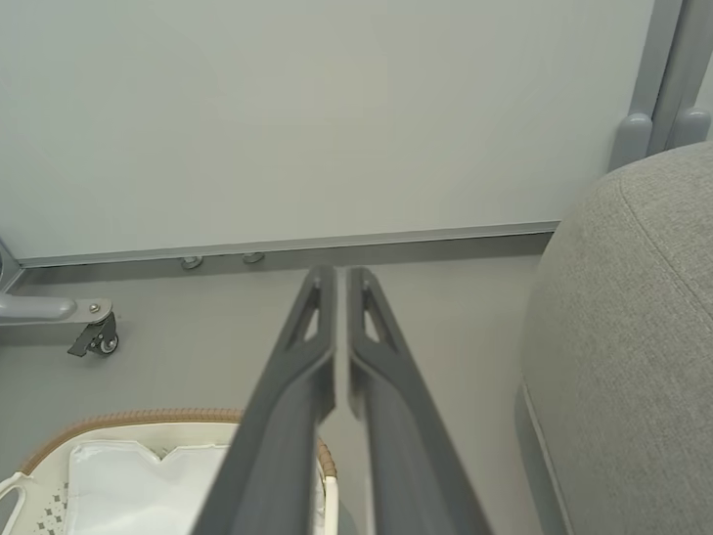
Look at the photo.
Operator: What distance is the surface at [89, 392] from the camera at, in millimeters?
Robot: 656
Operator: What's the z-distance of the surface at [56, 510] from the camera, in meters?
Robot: 0.441
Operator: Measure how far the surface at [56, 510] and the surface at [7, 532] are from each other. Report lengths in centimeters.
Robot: 4.9
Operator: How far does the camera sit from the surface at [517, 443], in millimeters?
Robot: 544
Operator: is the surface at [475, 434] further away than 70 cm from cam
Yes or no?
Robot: No.
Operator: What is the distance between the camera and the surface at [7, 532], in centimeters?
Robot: 39.5
